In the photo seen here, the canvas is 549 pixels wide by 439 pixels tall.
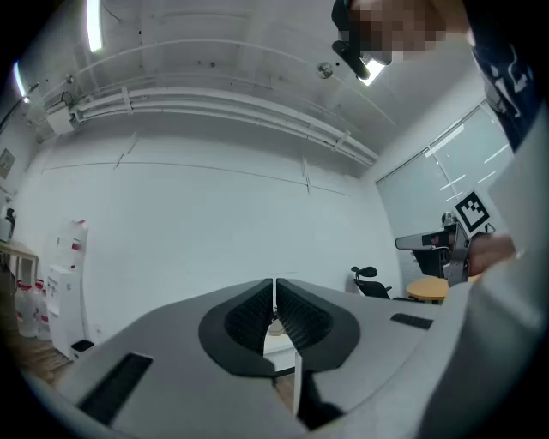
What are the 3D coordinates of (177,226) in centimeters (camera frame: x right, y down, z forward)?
(-84.9, 7.9, 98.0)

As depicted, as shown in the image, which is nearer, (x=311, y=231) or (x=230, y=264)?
(x=230, y=264)

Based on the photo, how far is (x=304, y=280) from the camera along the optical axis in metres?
1.203

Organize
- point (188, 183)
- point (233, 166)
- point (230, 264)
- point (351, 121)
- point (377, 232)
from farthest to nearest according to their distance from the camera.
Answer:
1. point (351, 121)
2. point (377, 232)
3. point (233, 166)
4. point (188, 183)
5. point (230, 264)

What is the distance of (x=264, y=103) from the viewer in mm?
1145

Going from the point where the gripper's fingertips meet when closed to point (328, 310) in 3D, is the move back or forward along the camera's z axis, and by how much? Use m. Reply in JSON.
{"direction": "back", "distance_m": 0.052}

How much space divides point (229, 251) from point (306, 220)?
2.966 ft

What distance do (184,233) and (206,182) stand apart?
55.7cm

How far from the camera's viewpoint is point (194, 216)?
1.064m

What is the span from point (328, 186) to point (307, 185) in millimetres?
419

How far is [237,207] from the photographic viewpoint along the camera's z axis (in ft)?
4.077

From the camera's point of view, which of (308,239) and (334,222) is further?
(334,222)

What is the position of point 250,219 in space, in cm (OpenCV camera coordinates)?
(-23.4, 1.2, 124.4)

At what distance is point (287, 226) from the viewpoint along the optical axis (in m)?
1.361

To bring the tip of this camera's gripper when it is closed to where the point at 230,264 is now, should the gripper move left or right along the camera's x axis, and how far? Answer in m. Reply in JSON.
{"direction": "left", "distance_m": 0.382}

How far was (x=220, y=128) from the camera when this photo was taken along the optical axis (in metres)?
1.551

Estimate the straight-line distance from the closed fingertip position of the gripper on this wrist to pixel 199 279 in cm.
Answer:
110.2

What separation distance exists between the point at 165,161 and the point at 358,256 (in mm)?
2675

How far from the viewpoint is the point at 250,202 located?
1.309 metres

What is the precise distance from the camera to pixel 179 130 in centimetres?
131.2

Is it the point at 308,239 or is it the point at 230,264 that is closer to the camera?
the point at 230,264

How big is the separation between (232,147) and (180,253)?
1356 millimetres

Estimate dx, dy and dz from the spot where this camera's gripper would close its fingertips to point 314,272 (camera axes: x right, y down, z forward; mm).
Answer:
(418, 524, 1165)

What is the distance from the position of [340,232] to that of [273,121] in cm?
164.1

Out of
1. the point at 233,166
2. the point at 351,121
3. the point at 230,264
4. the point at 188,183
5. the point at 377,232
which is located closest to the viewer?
the point at 230,264

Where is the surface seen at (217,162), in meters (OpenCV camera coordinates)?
(-0.644, -0.631, 1.339)

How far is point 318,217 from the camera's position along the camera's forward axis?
1557 mm
